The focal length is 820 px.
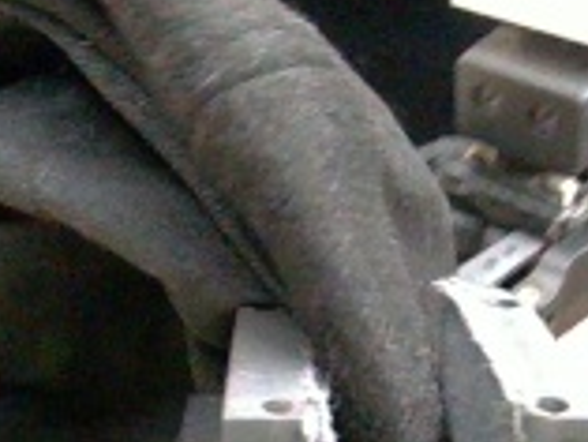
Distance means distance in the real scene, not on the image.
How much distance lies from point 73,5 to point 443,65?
4.037 ft

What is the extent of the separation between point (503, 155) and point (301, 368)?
18.4cm

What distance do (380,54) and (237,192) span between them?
1.236 metres

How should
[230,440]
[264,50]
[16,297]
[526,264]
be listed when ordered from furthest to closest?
1. [526,264]
2. [16,297]
3. [264,50]
4. [230,440]

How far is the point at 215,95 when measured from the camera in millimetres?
97

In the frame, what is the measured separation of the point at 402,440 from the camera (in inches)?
3.49

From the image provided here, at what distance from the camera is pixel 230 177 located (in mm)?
97

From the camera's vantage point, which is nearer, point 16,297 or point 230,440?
point 230,440

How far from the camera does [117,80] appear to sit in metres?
0.115

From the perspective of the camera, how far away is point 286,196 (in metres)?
0.094

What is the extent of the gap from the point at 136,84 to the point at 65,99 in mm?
25

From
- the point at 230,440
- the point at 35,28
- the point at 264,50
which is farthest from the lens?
the point at 35,28

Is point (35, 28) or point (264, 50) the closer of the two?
point (264, 50)

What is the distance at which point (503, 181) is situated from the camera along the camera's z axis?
0.794 feet

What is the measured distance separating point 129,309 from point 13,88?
1.86 inches

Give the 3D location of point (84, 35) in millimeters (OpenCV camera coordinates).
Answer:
(-29, -26, 117)

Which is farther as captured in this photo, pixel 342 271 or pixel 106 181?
pixel 106 181

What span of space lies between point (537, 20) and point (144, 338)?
148 mm

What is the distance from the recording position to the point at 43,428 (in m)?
0.164

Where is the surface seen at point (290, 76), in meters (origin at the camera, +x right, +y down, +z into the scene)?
(0.000, -0.017, 0.098)

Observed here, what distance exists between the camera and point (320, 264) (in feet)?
0.305

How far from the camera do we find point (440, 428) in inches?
3.62

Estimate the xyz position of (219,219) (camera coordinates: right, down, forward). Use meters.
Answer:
(-0.009, 0.000, 0.104)
